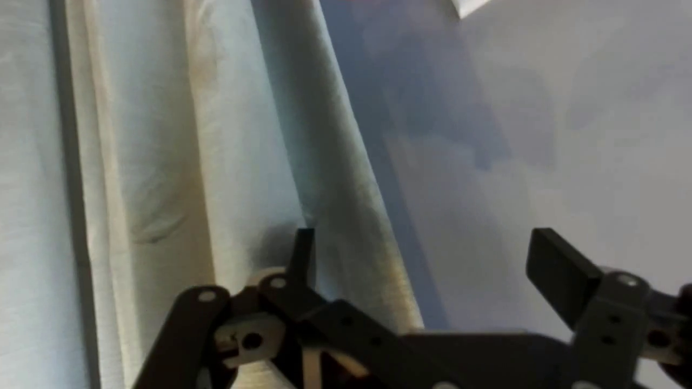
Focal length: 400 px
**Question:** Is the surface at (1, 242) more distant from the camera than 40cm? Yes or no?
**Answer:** No

